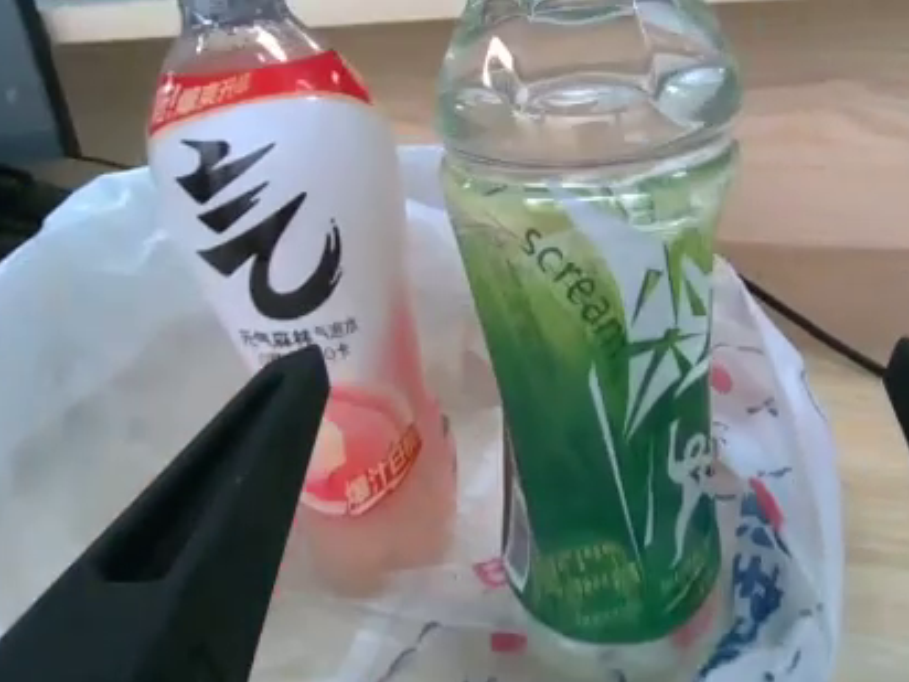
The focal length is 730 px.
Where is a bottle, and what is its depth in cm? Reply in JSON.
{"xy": [276, 171], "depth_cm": 18.3}
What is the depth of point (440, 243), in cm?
31.7
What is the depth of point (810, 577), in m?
0.204
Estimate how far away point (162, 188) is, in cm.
19.0
